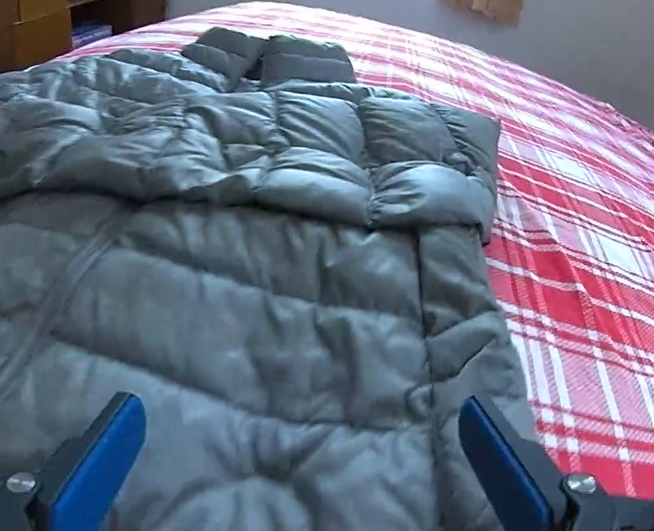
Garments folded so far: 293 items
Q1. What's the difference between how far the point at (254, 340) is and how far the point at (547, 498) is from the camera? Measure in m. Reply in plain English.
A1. The point at (254, 340) sits 0.095m further back.

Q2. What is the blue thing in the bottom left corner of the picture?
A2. A gripper finger

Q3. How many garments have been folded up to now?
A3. So far, 293 items have been folded.

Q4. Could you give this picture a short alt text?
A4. A gripper with blue-padded fingers reaches over a grey quilted jacket on a red plaid bed.

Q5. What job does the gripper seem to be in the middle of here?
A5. Folding a jacket

